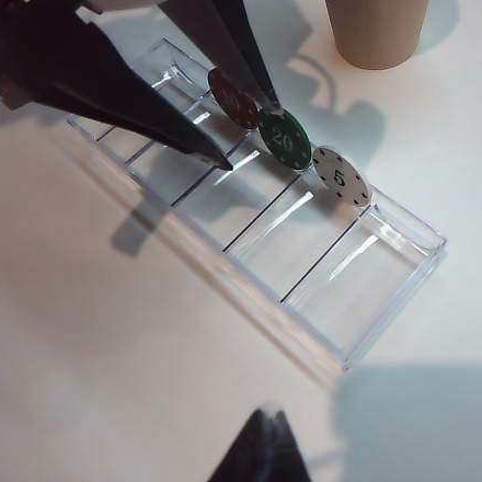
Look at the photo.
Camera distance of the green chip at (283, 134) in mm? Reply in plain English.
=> 264 mm.
